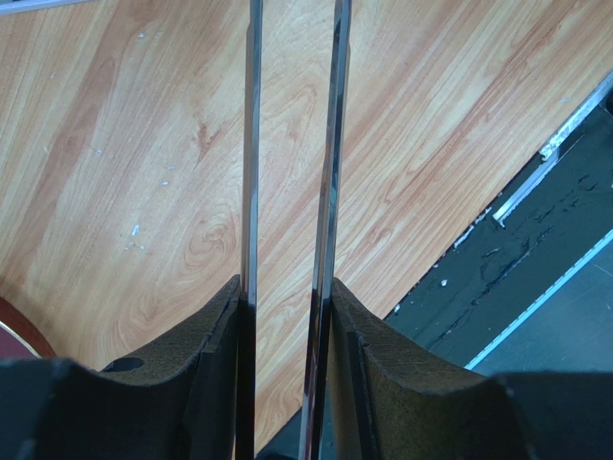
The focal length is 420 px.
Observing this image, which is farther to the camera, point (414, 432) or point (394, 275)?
point (394, 275)

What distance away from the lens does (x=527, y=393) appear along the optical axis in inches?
1.30

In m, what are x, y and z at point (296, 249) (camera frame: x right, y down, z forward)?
(-0.007, 0.014, 0.298)

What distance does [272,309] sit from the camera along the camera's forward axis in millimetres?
322

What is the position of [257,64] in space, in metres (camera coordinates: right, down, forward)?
(-0.027, -0.090, 0.224)

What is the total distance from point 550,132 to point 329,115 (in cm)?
16.5

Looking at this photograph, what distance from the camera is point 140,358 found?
7.5cm

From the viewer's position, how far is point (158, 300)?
29.3 centimetres

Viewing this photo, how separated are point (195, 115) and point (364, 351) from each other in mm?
191

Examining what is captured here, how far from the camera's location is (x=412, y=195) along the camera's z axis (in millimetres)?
298

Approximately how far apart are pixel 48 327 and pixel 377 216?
247 millimetres

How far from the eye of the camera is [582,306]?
40.1cm

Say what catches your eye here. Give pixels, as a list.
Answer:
- tong blades (251,144)

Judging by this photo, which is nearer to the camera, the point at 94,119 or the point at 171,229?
the point at 94,119

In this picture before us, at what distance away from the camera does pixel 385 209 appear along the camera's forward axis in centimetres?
29.8

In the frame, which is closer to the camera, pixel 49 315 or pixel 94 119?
pixel 94 119

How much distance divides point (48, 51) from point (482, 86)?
24.9cm

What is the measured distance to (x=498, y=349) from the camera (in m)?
0.406
